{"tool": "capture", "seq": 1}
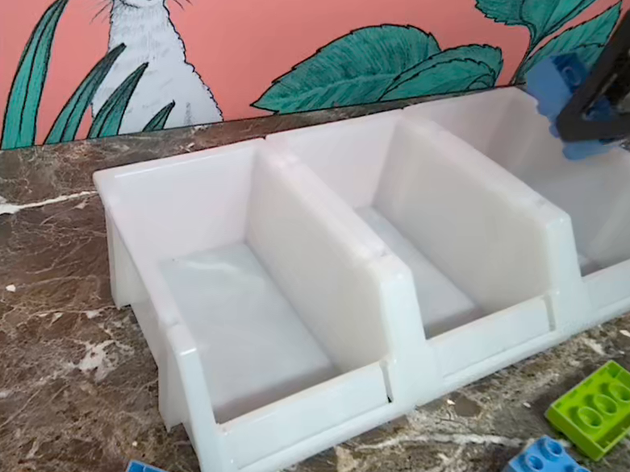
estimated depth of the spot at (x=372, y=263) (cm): 30
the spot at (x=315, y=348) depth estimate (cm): 35
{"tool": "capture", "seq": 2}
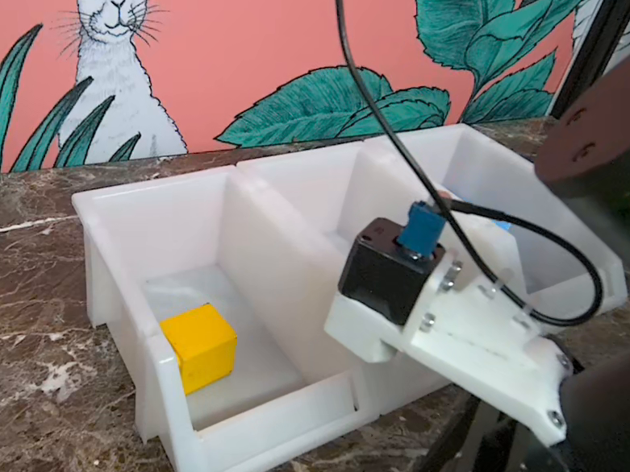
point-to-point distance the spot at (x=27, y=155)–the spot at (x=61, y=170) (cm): 5
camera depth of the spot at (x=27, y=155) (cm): 50
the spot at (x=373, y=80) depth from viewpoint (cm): 69
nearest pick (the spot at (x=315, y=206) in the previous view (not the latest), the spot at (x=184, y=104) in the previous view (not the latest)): spot at (x=315, y=206) in the previous view (not the latest)
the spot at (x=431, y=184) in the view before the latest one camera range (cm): 42
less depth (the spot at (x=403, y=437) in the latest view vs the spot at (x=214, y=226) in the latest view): spot at (x=403, y=437) in the latest view
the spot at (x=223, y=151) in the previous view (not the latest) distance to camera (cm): 36
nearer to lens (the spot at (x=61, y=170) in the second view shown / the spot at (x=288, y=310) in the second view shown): spot at (x=288, y=310) in the second view shown
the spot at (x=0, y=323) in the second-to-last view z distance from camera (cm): 31
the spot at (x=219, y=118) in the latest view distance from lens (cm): 60
